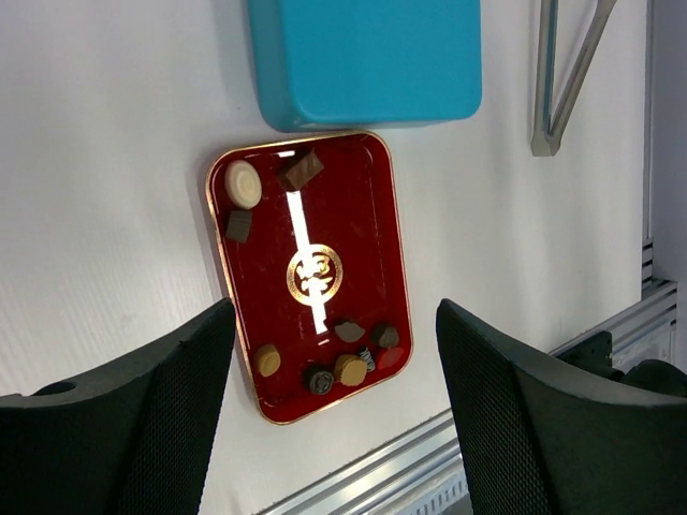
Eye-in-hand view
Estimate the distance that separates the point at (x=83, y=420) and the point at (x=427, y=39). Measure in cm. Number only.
35.4
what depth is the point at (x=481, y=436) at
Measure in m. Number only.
0.104
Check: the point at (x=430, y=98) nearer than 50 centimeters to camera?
Yep.
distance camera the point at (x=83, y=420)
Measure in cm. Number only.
6.1
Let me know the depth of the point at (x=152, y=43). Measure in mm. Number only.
298
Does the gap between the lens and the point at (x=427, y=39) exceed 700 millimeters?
Nope.
